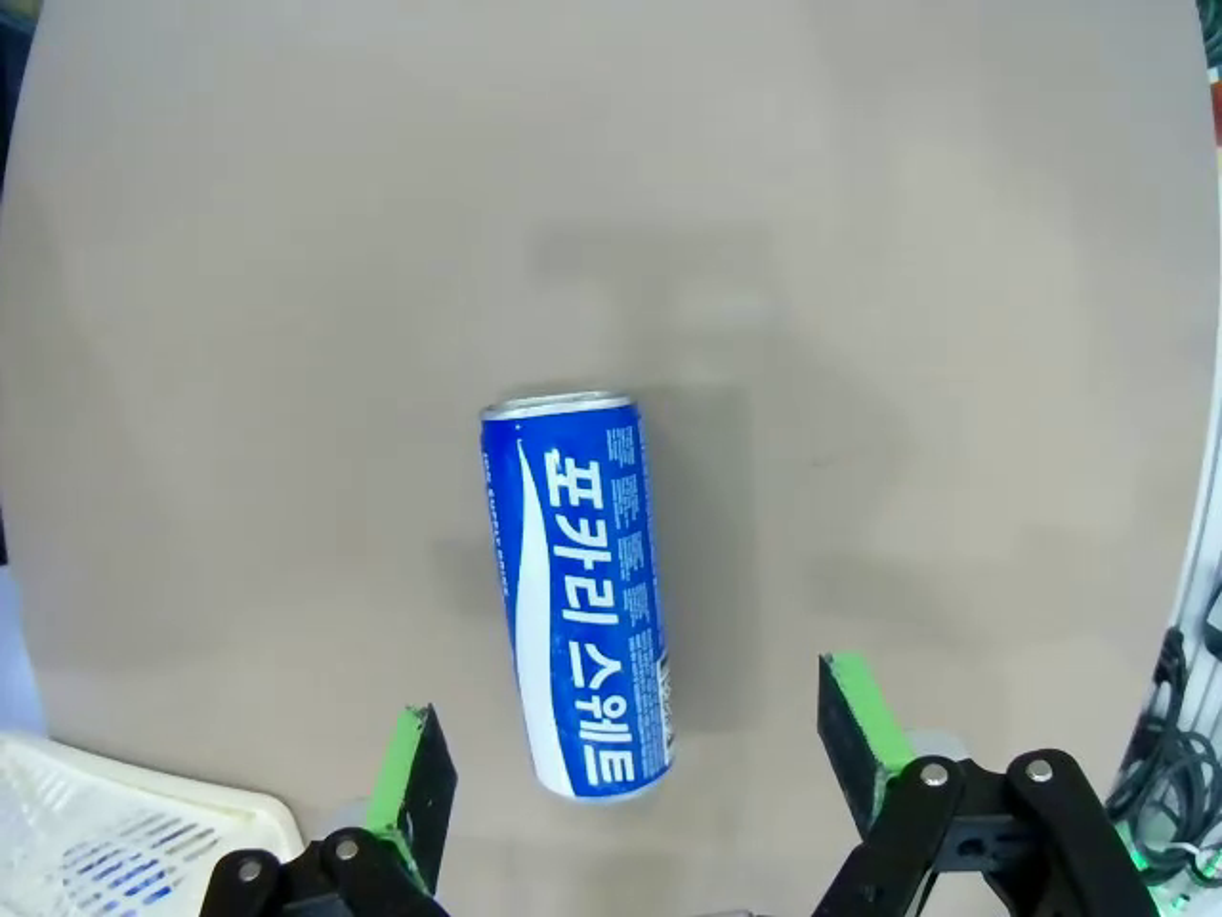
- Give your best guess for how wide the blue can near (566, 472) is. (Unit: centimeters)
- 4.8 centimeters.
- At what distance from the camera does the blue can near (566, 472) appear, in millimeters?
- 194 millimeters.
